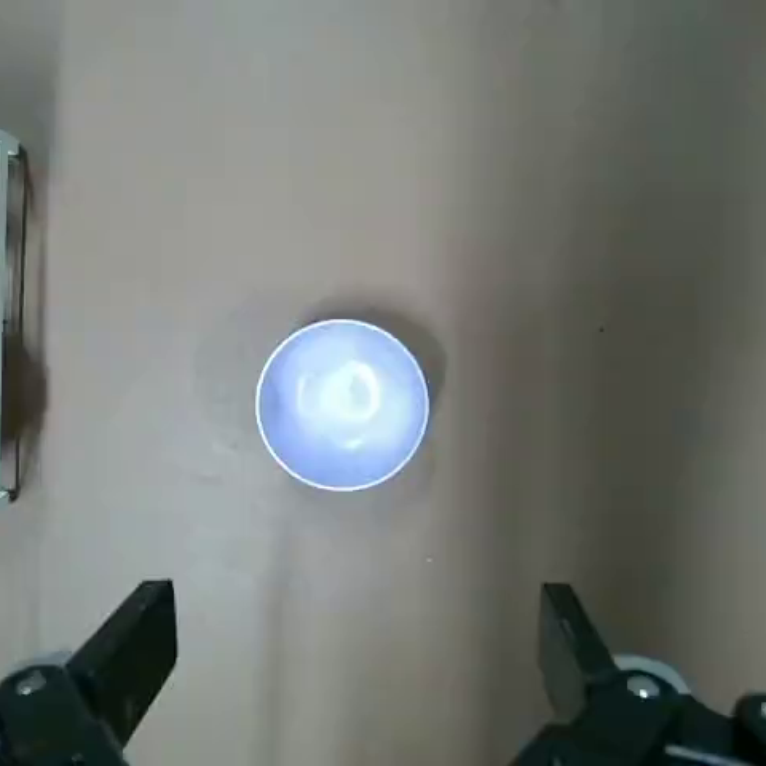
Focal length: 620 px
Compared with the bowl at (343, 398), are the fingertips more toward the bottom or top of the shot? bottom
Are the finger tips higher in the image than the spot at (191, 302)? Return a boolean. false
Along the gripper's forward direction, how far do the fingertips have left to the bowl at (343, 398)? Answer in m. 0.379 m
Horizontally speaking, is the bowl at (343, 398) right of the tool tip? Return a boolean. false
